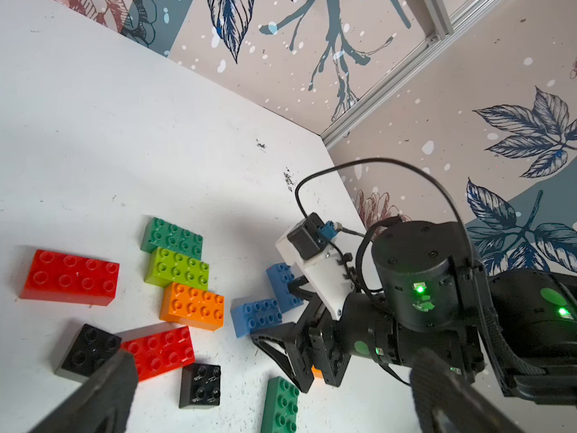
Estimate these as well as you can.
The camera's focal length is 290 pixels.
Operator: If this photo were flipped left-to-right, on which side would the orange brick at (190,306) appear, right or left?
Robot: right
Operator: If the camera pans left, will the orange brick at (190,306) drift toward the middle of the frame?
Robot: yes
